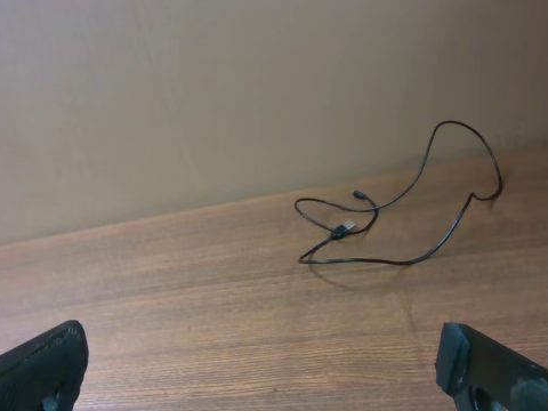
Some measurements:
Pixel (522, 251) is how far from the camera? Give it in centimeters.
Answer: About 37.2 cm.
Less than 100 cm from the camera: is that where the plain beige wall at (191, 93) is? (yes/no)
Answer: yes
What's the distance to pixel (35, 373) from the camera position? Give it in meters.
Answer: Estimated at 0.073 m.
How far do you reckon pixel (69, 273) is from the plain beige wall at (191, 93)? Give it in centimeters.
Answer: ~33.2 cm
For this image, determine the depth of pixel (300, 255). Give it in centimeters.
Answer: 45.4 cm, roughly.
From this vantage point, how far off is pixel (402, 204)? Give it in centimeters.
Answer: Around 50.4 cm.
